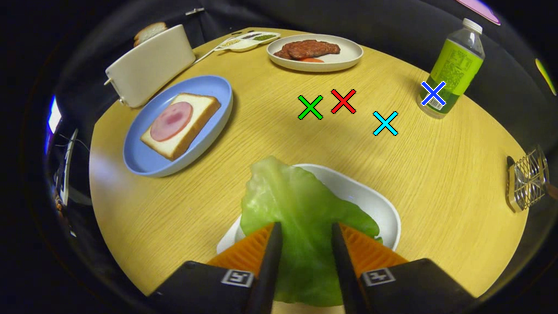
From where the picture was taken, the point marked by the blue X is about 18.2 cm away.
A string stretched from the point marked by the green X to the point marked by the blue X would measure 20.1 cm.
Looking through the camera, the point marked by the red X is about 24.2 cm away.
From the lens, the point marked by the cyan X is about 21.1 cm away.
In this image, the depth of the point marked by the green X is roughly 24.1 cm.
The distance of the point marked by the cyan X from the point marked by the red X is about 7.2 cm.
